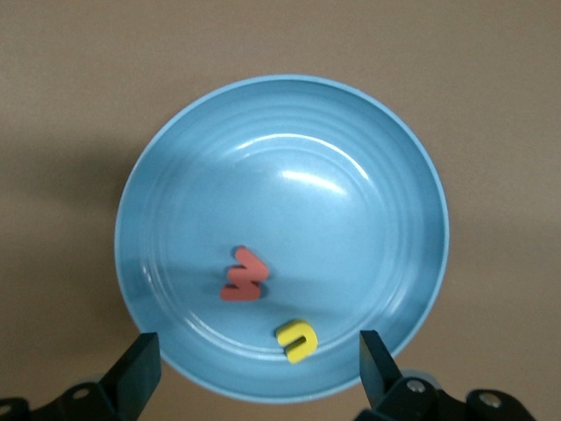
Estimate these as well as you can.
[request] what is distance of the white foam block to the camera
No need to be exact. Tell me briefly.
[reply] This photo doesn't show any white foam block.
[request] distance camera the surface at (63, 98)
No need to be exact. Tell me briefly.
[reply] The surface at (63, 98) is at a depth of 8 inches.
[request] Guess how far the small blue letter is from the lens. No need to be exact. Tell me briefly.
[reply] I can't spot any small blue letter.
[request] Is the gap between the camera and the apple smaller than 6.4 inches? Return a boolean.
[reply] I can't spot any apple.
